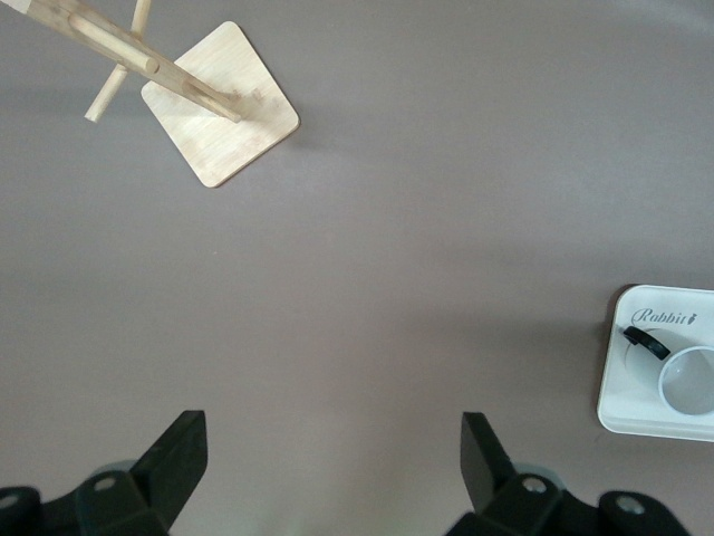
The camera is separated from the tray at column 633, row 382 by 62 centimeters.
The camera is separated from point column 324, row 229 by 61 centimeters.
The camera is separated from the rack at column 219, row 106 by 49 centimeters.
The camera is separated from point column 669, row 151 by 57 centimeters.
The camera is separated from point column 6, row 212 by 62 centimeters.
